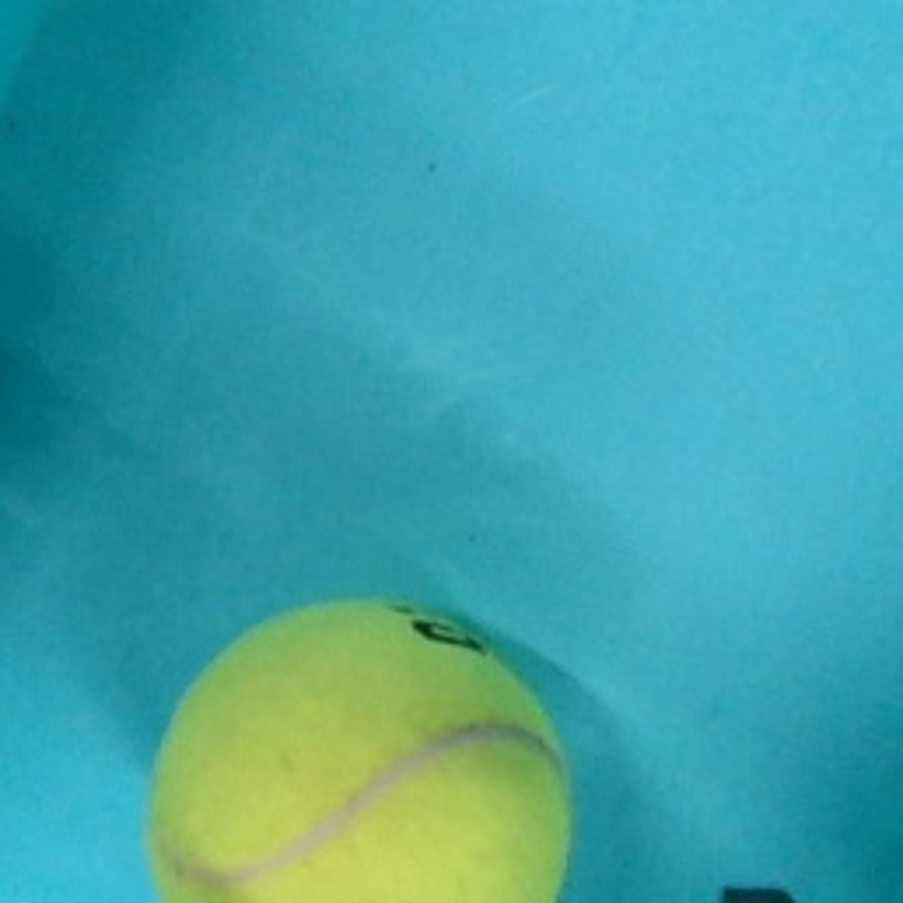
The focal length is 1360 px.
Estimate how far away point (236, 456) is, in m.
0.23
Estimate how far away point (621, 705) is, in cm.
22.7
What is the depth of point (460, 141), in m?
0.21
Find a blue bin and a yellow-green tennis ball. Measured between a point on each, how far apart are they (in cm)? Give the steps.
Blue bin: pixel (806, 173), depth ~ 20.1 cm
Yellow-green tennis ball: pixel (362, 778), depth ~ 18.3 cm
Difference in the image plane ~ 10.7 cm
Depth difference = 20.1 - 18.3 = 1.8 cm
Straight-line distance = sqrt(difference in the image plane**2 + depth difference**2) = sqrt(10.7**2 + 1.8**2) = 10.9 cm
